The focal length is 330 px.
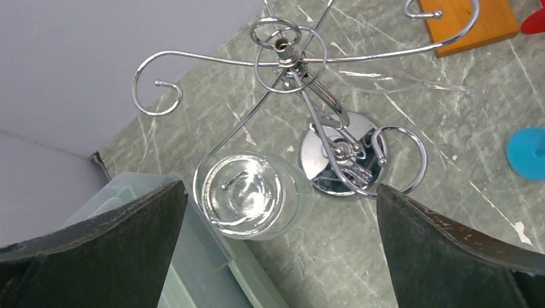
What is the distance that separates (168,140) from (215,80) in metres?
0.150

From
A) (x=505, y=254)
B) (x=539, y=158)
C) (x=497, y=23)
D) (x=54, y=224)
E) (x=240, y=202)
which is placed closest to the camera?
(x=505, y=254)

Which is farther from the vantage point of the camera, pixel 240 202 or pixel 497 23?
pixel 497 23

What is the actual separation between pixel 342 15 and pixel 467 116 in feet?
0.931

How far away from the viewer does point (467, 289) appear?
7.0 cm

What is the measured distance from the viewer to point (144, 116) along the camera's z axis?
0.699 meters

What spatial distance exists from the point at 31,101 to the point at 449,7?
70.2cm

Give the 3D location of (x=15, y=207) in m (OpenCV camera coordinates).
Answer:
(-0.377, 0.078, 0.510)

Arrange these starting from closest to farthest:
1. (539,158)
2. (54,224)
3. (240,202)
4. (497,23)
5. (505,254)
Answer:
1. (505,254)
2. (240,202)
3. (539,158)
4. (497,23)
5. (54,224)

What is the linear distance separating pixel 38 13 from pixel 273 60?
1.178 feet

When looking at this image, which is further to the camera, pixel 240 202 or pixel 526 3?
pixel 526 3

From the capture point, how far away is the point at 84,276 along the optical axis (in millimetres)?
82

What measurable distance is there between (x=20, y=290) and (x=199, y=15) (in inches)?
24.15

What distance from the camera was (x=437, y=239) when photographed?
8.5cm

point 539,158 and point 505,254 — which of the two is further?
point 539,158

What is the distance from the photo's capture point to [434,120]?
50.8cm

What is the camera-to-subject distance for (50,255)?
2.81 inches

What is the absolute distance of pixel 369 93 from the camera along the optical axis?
0.552 meters

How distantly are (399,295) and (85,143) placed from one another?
0.723 meters

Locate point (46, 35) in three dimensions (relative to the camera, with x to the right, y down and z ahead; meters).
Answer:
(-0.327, -0.172, 0.499)

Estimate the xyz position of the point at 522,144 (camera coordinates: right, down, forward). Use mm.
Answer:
(348, -13, 440)

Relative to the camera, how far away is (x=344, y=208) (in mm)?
523

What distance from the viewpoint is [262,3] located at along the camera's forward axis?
65.5 centimetres
